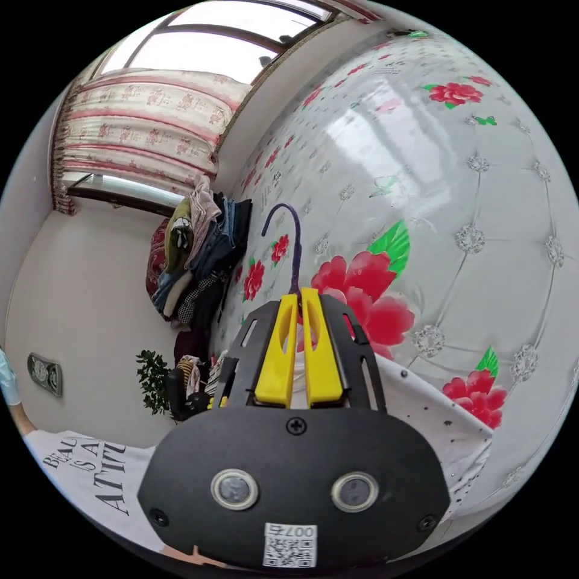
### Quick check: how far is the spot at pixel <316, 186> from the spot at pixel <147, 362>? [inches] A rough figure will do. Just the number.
50

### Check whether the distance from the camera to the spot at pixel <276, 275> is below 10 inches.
No.

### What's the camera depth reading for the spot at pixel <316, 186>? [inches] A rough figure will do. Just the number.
14

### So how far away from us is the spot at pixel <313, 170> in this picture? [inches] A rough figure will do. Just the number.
15

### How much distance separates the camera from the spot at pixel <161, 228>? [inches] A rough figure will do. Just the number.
47

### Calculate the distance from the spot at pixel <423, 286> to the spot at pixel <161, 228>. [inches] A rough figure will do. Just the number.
69

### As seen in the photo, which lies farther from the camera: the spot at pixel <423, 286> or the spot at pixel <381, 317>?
spot at pixel <381, 317>

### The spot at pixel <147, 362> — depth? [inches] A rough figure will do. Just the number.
31

